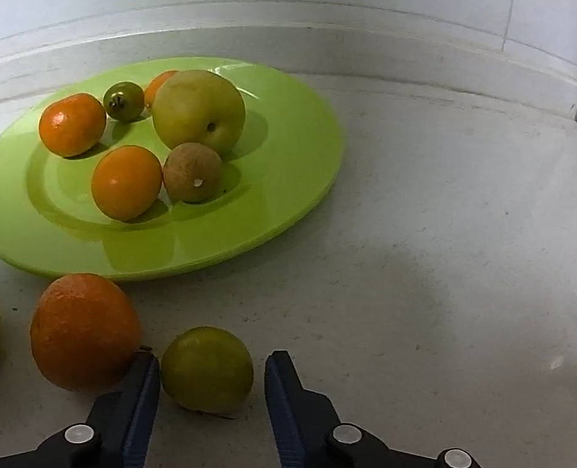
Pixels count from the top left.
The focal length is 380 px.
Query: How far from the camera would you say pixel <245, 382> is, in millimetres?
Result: 112 millimetres
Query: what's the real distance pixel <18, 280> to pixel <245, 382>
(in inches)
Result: 4.9 inches
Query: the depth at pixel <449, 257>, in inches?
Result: 7.1 inches
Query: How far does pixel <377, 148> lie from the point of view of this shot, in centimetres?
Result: 23.9 centimetres
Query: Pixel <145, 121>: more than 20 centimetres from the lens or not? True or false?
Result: True
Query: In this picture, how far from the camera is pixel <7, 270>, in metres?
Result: 0.151 metres
